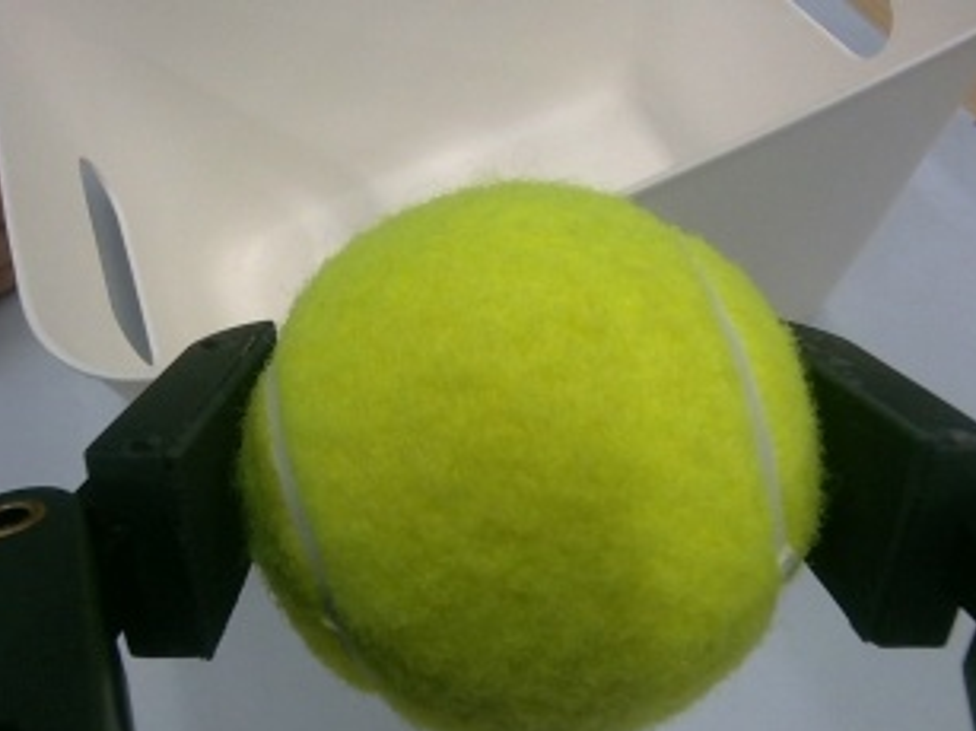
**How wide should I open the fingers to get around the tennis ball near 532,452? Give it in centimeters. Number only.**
5.9

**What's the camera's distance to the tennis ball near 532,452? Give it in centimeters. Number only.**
6.4

